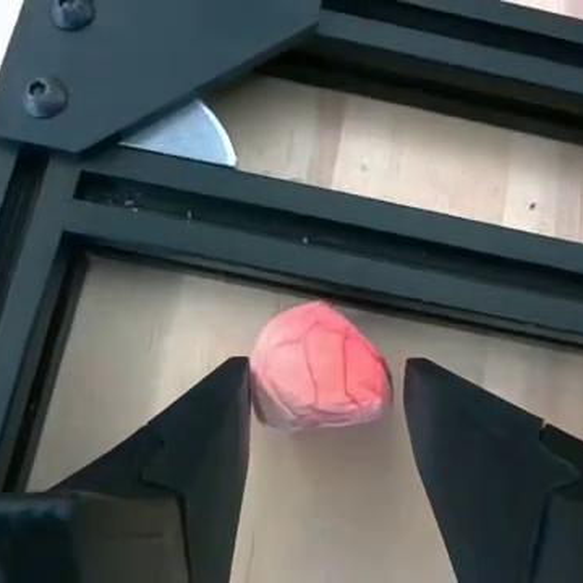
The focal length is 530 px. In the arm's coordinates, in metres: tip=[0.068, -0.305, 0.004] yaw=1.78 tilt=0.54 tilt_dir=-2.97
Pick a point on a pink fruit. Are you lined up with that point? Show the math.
Pink fruit: at (319, 371)
Where the gripper would land: (342, 382)
Offset right in the image ≈ -0.006 m
Offset up in the image ≈ 0.002 m
Image right, in the arm's axes = (cos(yaw), sin(yaw)) = (cos(1.78), sin(1.78)) = (-0.208, 0.978)
Image up, in the arm's axes = (-sin(yaw), cos(yaw)) = (-0.978, -0.208)
Move = offset right × image right + offset up × image up = -0.006 × (-0.208, 0.978) + 0.002 × (-0.978, -0.208) = (-0.001, -0.006) m
Goal = tip + move = (0.068, -0.305) + (-0.001, -0.006) = (0.067, -0.311) m
Length of the move = √((-0.001)² + (-0.006)²) = 0.006 m
Lined up (within 0.02 m)? 0.006 < 0.02, so yes
